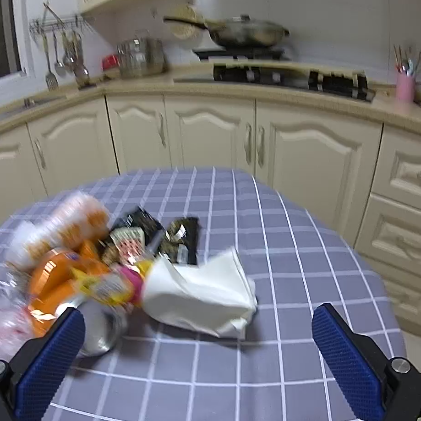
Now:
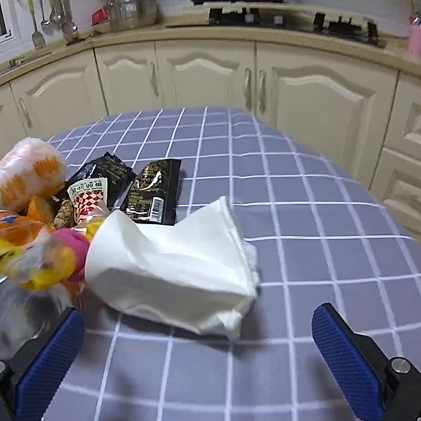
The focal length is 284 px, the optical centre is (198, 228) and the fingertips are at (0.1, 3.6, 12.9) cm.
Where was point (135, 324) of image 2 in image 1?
[171, 332]
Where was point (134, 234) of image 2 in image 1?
[174, 271]
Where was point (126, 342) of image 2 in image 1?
[166, 345]
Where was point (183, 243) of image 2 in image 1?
[206, 277]
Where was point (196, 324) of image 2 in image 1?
[216, 329]
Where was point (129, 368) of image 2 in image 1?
[168, 364]
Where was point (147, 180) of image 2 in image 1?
[174, 232]
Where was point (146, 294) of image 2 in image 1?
[184, 310]
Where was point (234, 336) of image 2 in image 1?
[241, 336]
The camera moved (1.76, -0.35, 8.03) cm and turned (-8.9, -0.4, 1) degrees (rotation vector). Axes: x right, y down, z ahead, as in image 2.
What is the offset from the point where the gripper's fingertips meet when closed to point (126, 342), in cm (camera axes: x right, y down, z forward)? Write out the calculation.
Same point in image 1: (166, 345)
Lens distortion: large, but it has little effect on this depth
With the camera's turn undone = (166, 345) rotated by (8.9, 0.4, -1) degrees = (171, 297)
Disparity in x = 171 − 126 = 45 px
Pixels from centre = 171 − 198 = -27 px
Depth = (focal length × move right − pixels from centre × move ahead) / disparity = (284 × 1.76 − (-27) × 8.03) / 45 = (499.84 − (-216.81)) / 45 = 716.65 / 45 = 15.9 cm
Right of the camera ≈ -4.4 cm
Down from the camera ≈ 7.0 cm
Offset = (right, down, depth) − fingertips = (-4.4, 7.0, 15.9) − (0.1, 3.6, 12.9) = (-4.5, 3.4, 3.0) cm
Would the fingertips close on that exact spot? no
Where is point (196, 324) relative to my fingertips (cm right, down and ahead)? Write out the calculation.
Same point in image 1: (216, 329)
Lens distortion: too large to triangulate
Estimated depth ≈ 13.8 cm
Right of the camera ≈ -0.1 cm
Down from the camera ≈ 4.9 cm
Offset = (right, down, depth) − fingertips = (-0.1, 4.9, 13.8) − (0.1, 3.6, 12.9) = (-0.2, 1.3, 0.9) cm
Would the fingertips close on that exact spot? maybe
